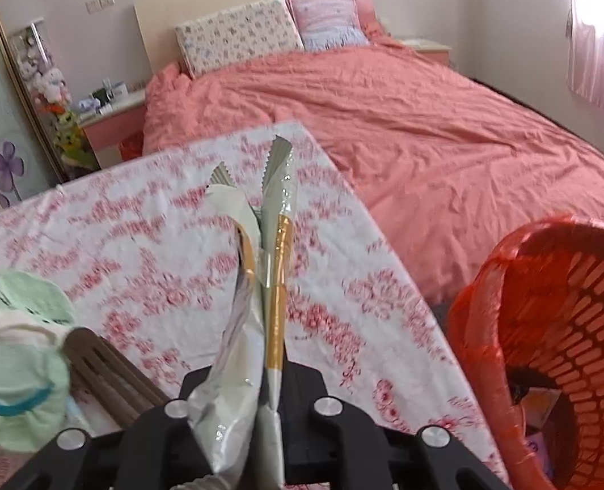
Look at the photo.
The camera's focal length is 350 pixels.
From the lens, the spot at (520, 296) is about 28.0 cm away.
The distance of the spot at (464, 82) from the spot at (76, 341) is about 163.7 cm.
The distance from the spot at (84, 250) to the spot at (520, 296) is 40.5 cm.
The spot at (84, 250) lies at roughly 27.1 cm from the camera.
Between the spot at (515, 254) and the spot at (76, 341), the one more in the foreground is the spot at (76, 341).
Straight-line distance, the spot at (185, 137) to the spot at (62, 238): 88.2 cm.
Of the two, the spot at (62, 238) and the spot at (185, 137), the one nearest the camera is the spot at (62, 238).
